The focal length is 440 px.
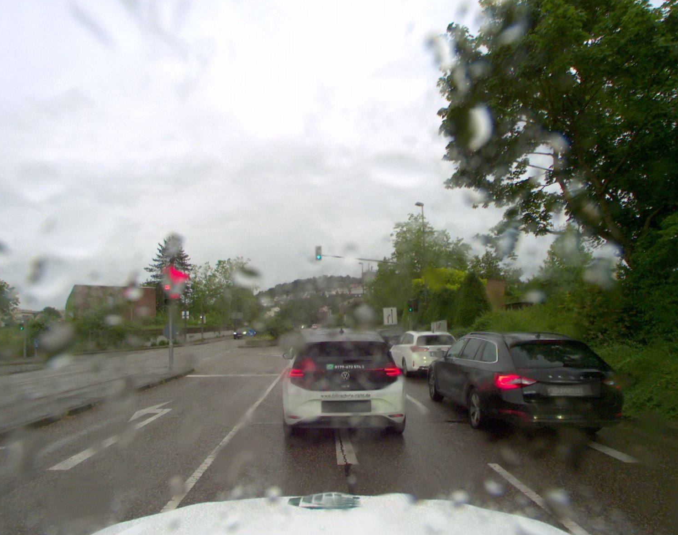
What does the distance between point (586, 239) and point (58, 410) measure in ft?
45.9

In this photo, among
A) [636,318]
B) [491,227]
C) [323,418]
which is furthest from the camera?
[491,227]

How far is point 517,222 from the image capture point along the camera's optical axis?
1592cm

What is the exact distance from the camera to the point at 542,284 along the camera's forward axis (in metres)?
23.7

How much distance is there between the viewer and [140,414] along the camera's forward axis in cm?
776

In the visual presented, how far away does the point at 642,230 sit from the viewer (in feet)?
35.9

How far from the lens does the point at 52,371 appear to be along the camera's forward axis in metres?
18.1

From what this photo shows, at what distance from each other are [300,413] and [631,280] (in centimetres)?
882

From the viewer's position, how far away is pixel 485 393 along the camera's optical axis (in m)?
6.06

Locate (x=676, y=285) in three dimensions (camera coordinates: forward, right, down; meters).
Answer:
(9.12, 6.63, 0.40)

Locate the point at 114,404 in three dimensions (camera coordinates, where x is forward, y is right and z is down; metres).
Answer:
(8.90, -4.79, 2.87)

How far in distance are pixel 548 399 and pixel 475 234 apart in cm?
1084

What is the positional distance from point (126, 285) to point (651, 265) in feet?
261

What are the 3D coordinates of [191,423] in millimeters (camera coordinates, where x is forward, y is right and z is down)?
(6957, -2459, 2565)

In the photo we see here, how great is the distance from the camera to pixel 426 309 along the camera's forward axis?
3178 centimetres

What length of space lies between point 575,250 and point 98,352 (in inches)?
1421

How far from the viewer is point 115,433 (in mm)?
6236

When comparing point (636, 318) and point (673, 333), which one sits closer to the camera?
point (673, 333)

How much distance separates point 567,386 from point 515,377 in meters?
0.62

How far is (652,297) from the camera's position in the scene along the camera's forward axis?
9655 millimetres

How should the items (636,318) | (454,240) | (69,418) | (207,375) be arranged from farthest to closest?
1. (454,240)
2. (207,375)
3. (636,318)
4. (69,418)

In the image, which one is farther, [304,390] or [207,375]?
[207,375]

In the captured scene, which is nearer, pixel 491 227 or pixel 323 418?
pixel 323 418
